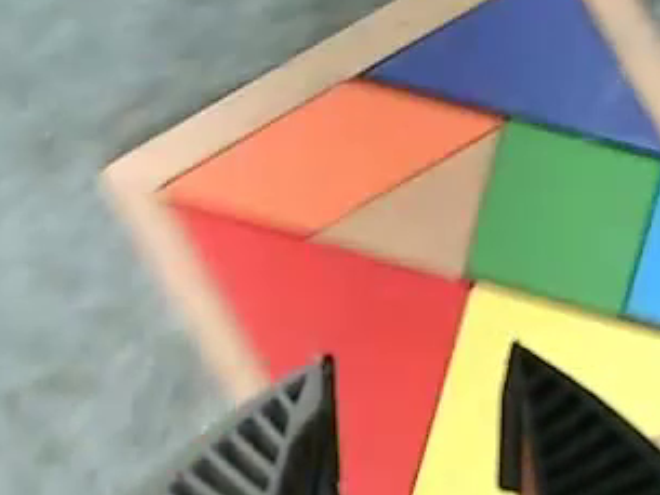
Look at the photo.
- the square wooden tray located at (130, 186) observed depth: 22 centimeters
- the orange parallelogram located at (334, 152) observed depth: 22 centimeters
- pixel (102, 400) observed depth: 23 centimeters
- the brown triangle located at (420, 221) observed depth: 21 centimeters
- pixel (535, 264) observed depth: 21 centimeters
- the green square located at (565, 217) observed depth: 21 centimeters
